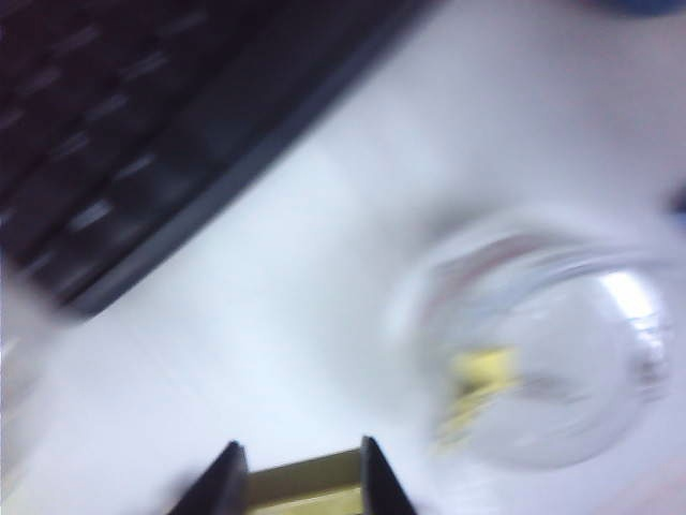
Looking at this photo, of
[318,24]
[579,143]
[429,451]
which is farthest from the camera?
[429,451]

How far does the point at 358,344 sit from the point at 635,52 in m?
0.147

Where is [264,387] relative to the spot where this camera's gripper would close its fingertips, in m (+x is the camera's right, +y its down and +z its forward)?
(-0.027, 0.015, 0.104)

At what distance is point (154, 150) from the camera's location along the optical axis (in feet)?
0.537

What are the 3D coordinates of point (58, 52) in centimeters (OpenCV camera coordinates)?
(-9.4, -6.6, 15.5)

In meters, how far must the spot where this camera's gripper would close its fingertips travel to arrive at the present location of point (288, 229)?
0.106

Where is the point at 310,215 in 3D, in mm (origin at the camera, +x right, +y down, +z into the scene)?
(-16, -17, 187)

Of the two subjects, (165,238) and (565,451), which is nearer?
(165,238)

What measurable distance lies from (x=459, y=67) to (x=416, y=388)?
124 mm

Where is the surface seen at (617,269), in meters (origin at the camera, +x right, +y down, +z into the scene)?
(0.101, 0.004, 0.185)

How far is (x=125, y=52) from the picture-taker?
156mm

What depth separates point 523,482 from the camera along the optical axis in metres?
0.201

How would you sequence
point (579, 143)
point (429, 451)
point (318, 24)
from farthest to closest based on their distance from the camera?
point (429, 451) > point (579, 143) > point (318, 24)

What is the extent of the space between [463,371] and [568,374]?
41 mm

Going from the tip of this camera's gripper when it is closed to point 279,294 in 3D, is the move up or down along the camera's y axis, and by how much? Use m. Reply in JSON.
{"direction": "up", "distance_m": 0.024}

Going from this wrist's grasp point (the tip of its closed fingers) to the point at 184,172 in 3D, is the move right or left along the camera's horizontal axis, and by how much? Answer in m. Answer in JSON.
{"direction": "left", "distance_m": 0.048}

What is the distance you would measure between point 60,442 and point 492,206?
20.2cm

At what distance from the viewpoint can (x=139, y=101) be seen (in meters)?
0.160

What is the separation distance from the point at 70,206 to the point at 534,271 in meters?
0.169

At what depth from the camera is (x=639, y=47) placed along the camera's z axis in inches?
6.78

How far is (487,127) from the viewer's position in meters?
0.179

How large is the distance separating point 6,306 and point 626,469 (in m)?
0.260

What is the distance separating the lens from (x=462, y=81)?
0.176m

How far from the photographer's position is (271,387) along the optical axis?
0.198 m

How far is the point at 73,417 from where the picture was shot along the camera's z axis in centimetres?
20.4

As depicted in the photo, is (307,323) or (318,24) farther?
(307,323)

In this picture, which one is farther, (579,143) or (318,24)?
(579,143)
